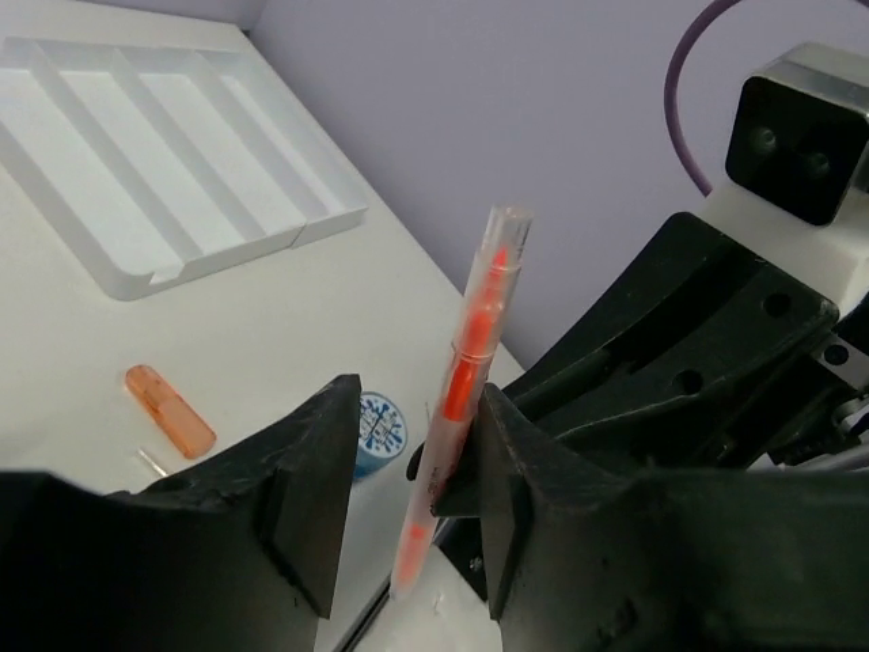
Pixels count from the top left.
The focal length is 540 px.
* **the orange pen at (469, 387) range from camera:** 13 cm
